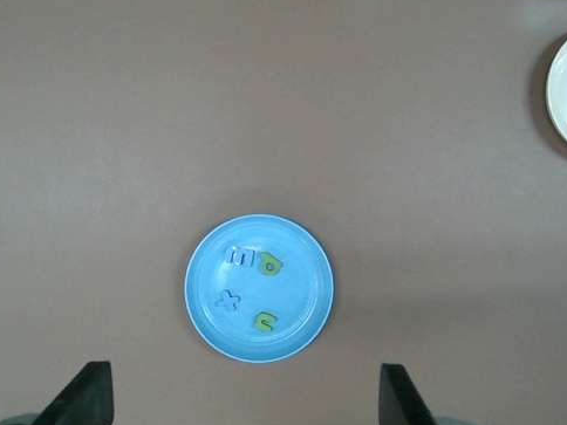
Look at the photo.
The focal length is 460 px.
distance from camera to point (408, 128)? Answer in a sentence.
Point (408, 128) has a depth from the camera of 654 mm.
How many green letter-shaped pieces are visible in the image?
Two green pieces.
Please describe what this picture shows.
A round blue plate holding small blue and green letter-shaped pieces rests on a plain brownish-grey surface, with the edge of a white round object at the right and two dark gripper fingers at the bottom.
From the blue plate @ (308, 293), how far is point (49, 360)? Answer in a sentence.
The distance of the blue plate @ (308, 293) from point (49, 360) is about 367 mm.
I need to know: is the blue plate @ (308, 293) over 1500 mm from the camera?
No.
